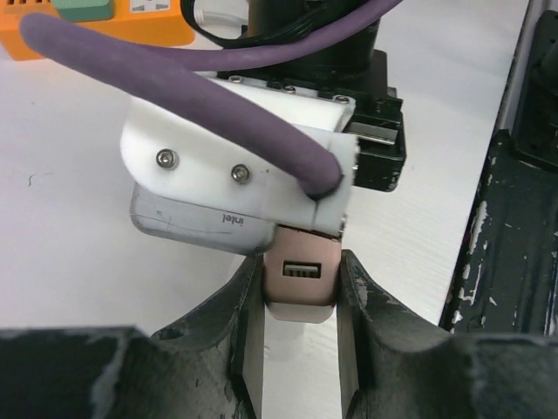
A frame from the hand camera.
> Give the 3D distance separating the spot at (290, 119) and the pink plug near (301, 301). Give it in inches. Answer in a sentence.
The spot at (290, 119) and the pink plug near (301, 301) are 2.4 inches apart.
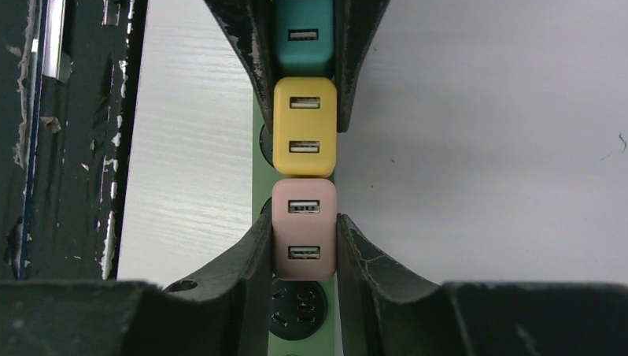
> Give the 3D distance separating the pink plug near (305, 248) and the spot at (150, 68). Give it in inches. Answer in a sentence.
The pink plug near (305, 248) and the spot at (150, 68) are 6.7 inches apart.
